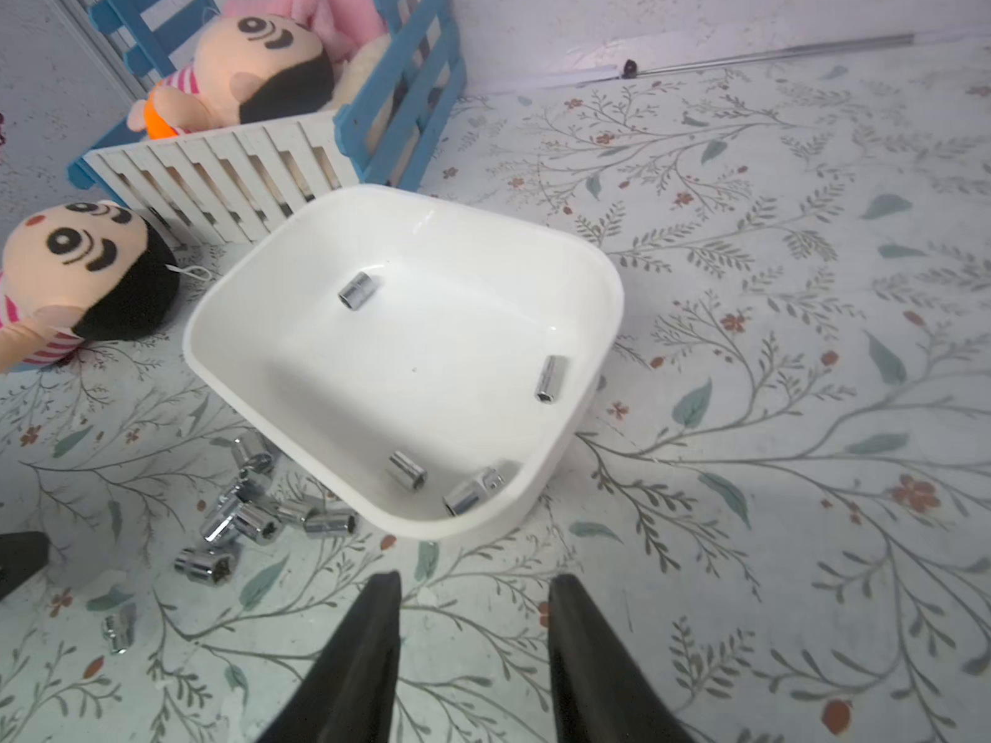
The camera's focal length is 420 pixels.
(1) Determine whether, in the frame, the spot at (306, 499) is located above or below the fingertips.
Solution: above
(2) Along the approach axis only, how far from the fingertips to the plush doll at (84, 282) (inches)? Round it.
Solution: 10 inches
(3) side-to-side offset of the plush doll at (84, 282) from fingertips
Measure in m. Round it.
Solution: 0.30 meters to the left
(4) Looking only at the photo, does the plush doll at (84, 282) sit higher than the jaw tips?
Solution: yes
